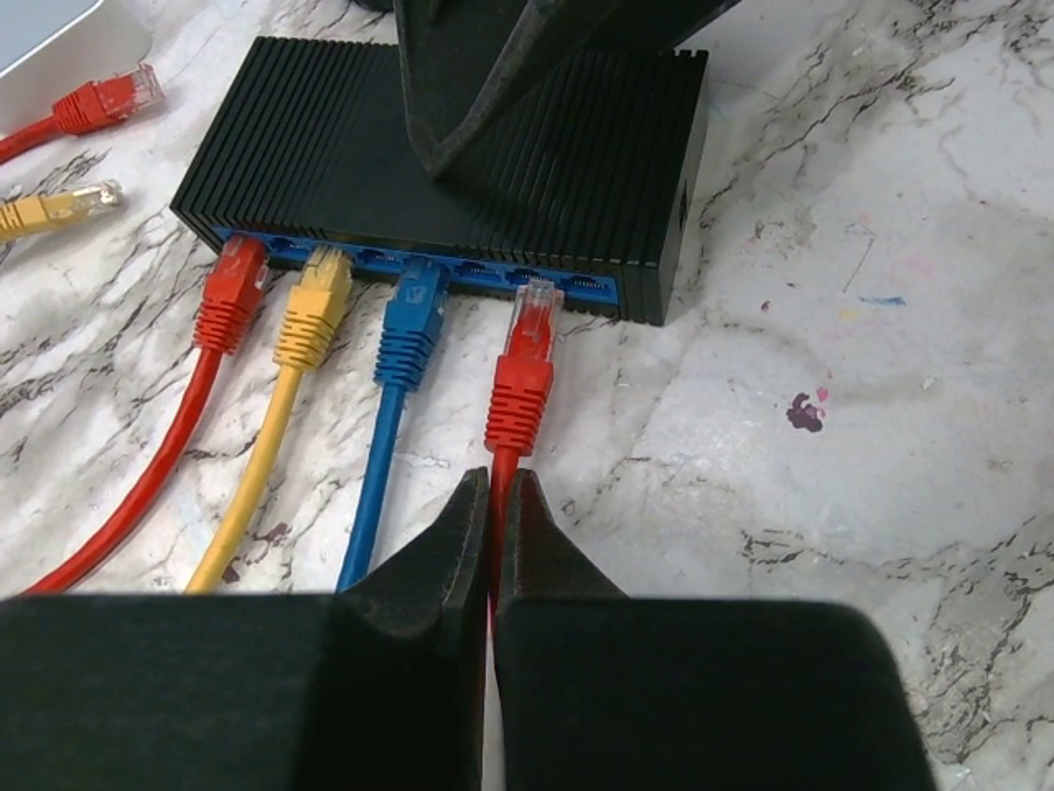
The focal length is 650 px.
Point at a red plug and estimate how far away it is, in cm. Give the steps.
Location: (233, 297)
Edges: (219, 352), (246, 238)
Apparent size = sqrt((246 - 219)^2 + (352 - 238)^2) = 117 px
Actual size: about 3.3 cm
Distance = focal length * actual size / apparent size = 650 * 3.3 / 117 = 18.3 cm
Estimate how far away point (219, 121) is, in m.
0.188
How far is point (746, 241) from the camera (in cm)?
17.3
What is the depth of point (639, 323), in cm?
17.0
